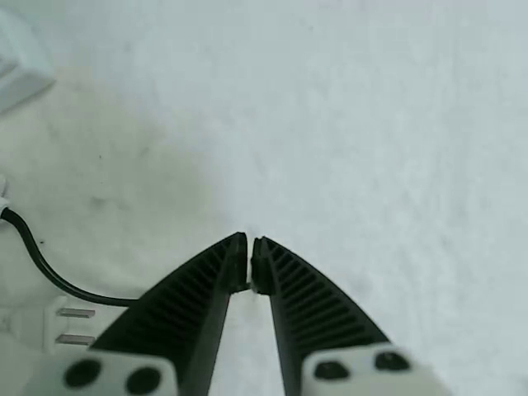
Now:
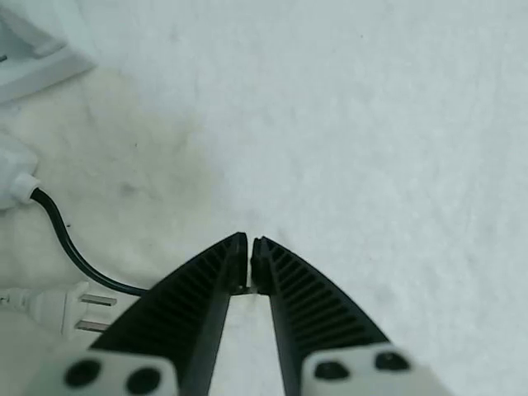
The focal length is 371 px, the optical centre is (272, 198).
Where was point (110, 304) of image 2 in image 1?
[89, 316]
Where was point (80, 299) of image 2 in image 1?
[58, 313]
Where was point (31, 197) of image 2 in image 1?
[1, 217]
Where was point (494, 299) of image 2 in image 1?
[471, 281]
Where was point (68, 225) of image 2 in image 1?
[40, 242]
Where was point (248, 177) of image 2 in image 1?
[215, 180]
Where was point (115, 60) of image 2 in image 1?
[73, 75]
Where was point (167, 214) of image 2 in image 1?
[138, 223]
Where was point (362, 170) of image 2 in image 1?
[328, 163]
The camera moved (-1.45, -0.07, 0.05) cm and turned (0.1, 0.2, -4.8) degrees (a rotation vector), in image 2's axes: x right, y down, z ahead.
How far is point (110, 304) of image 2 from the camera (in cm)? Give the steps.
Match in image 1: (89, 316)
Lens distortion: small
With the camera's turn undone = (89, 316) rotated by (-0.1, -0.2, 4.8) degrees = (78, 301)
Parallax in x = 78 − 110 = -32 px
Pixels from centre = 78 − 272 = -194 px
Depth = (focal length × move right − pixels from centre × move ahead) ÷ parallax = (371 × (-1.45) − (-194) × 0.05) ÷ (-32) = (-537.95 − (-9.7)) ÷ (-32) = -528.25 ÷ (-32) = 16.5 cm
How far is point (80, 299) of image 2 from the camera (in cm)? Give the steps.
Match in image 1: (58, 313)
Lens distortion: small
With the camera's turn undone = (58, 313) rotated by (-0.1, -0.2, 4.8) degrees = (47, 296)
Parallax in x = 47 − 80 = -33 px
Pixels from centre = 47 − 272 = -225 px
Depth = (focal length × move right − pixels from centre × move ahead) ÷ parallax = (371 × (-1.45) − (-225) × 0.05) ÷ (-33) = (-537.95 − (-11.25)) ÷ (-33) = -526.7 ÷ (-33) = 16.0 cm
